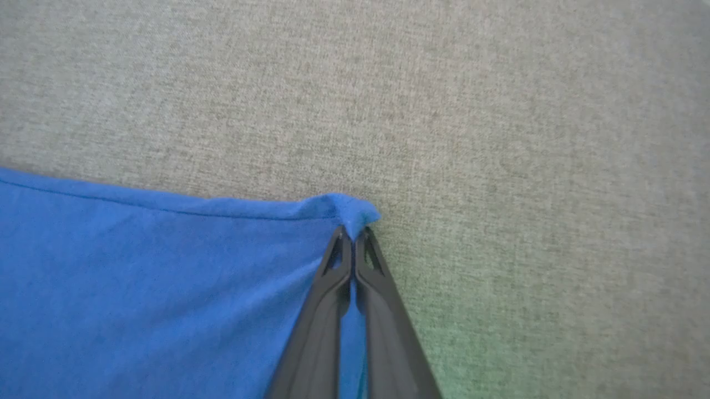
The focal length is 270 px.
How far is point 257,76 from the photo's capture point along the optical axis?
0.12 meters

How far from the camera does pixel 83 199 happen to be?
3.86 inches

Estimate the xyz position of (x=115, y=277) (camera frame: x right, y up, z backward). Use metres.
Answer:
(-0.083, -0.028, -0.092)

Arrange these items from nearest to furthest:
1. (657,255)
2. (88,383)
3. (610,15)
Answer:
(88,383), (657,255), (610,15)

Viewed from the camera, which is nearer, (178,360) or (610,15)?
(178,360)

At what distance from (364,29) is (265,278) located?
0.12 m

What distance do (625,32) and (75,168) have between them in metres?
0.28

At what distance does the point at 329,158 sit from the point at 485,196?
2.58 inches

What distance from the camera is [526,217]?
0.360 feet

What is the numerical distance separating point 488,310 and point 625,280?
0.06m

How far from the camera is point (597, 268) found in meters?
0.11

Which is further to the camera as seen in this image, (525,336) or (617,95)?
(617,95)

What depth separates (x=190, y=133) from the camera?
0.11m

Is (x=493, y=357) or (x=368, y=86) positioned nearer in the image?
(x=493, y=357)

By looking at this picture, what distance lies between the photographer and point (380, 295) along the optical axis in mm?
70

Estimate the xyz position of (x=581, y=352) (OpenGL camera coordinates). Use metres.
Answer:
(0.088, -0.060, -0.101)

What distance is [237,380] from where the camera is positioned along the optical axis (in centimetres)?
8.7

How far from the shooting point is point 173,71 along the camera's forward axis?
11.8 centimetres

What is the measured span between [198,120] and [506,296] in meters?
0.14

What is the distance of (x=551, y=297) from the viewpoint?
10.4 centimetres

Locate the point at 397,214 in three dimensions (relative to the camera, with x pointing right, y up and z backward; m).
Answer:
(0.017, -0.007, -0.107)

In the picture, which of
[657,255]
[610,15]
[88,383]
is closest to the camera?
[88,383]

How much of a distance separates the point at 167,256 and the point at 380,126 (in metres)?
0.09
